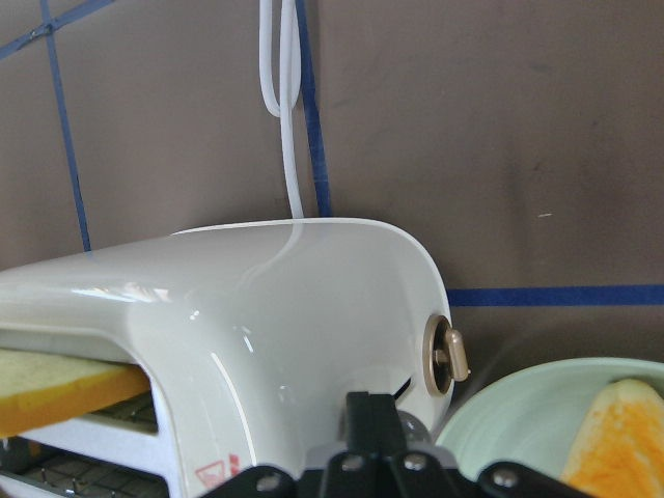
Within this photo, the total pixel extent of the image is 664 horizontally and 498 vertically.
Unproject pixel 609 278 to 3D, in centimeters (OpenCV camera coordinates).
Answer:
(13.4, 1.4, 23.4)

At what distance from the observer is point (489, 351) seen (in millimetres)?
268

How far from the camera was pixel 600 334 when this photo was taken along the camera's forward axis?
0.787 feet

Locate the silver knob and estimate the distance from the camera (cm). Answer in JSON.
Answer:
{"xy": [445, 353], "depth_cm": 23.1}

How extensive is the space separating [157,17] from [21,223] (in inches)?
10.28

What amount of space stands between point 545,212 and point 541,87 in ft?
0.20

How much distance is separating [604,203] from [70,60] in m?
0.41

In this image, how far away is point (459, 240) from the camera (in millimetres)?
266

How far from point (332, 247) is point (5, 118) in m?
0.41

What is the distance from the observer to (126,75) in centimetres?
36.9

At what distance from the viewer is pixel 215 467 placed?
0.495ft

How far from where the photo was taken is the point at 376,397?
0.15 meters

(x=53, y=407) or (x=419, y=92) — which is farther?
(x=419, y=92)

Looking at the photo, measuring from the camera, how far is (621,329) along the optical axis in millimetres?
235

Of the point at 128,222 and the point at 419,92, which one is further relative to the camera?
the point at 128,222

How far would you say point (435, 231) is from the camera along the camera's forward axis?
272mm

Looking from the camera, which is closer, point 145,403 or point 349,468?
point 349,468

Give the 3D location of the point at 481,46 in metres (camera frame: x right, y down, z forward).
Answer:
(0.075, -0.103, 0.245)
